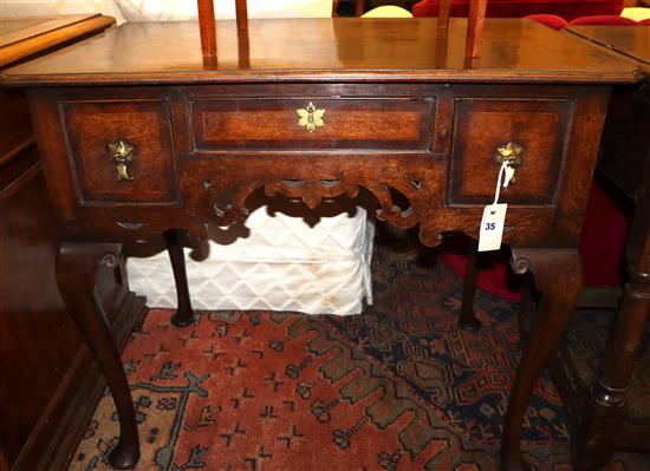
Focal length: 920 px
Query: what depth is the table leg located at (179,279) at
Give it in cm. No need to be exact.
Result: 169 cm
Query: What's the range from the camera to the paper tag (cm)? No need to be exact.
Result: 124 cm
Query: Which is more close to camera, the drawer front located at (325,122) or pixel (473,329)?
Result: The drawer front located at (325,122)
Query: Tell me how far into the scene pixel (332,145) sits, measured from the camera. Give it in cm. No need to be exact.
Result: 122 cm
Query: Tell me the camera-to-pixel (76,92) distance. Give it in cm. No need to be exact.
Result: 121 cm
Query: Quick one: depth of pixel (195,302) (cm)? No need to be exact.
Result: 177 cm
